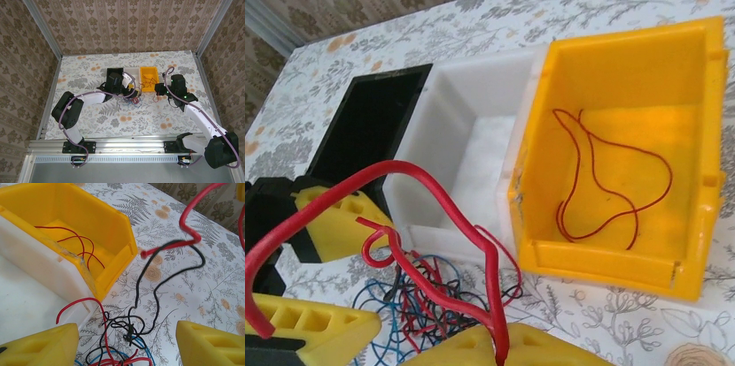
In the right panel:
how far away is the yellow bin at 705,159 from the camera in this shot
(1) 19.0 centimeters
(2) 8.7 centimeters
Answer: (1) 19.0 centimeters
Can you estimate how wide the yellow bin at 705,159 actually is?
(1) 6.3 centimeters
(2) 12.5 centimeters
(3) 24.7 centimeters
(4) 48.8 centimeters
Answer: (2) 12.5 centimeters
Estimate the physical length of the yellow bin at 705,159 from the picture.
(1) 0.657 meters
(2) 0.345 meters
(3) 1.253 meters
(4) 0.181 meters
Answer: (4) 0.181 meters
